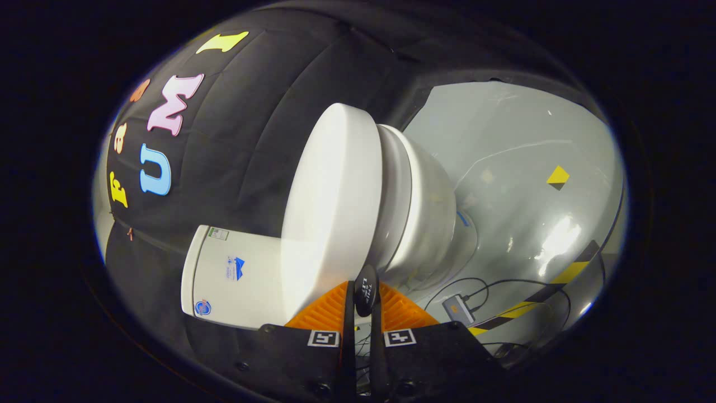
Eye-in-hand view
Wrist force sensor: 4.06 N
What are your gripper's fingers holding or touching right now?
The edge of the toilet lid, it seems
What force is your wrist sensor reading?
4.06 N
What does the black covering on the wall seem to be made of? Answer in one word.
Fabric
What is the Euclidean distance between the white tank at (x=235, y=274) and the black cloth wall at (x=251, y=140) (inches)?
26.5
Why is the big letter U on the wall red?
It isn't red; it's blue.
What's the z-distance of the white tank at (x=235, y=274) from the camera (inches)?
14.2
